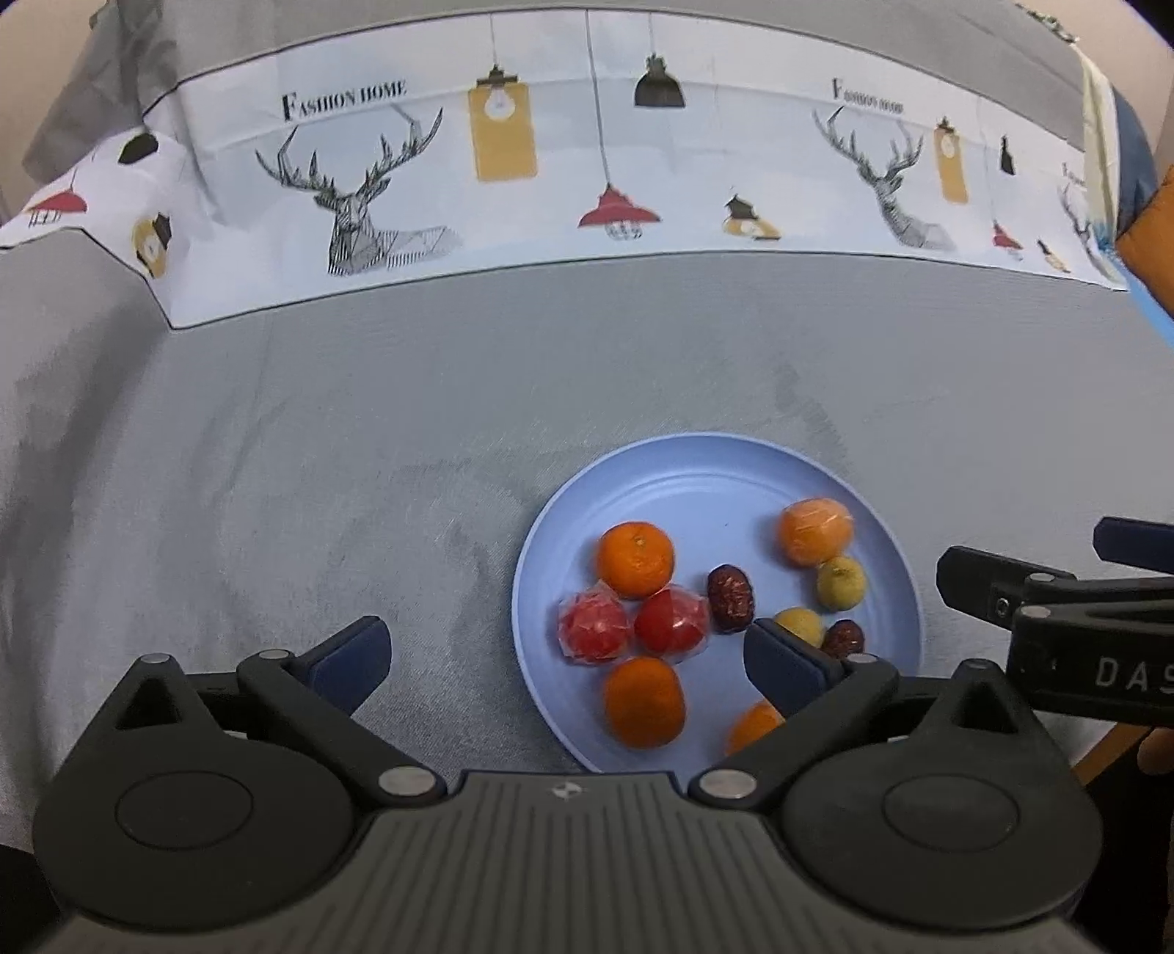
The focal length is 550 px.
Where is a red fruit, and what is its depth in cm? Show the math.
Pixel: (674, 617)
Opposite edges: (641, 607), (703, 639)
Size in pixels = √((703 - 641)² + (639 - 607)²) = 70 px
Actual size ≈ 3.0 cm
Distance from the camera = focal length × actual size / size in pixels = 550 × 3.0 / 70 = 23.6 cm
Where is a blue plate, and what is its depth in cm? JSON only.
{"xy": [715, 492], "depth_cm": 29.0}
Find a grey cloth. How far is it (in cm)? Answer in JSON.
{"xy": [210, 494], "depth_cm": 28.2}
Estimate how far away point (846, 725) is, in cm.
7.0
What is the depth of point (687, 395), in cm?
34.6
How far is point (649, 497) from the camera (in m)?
0.285
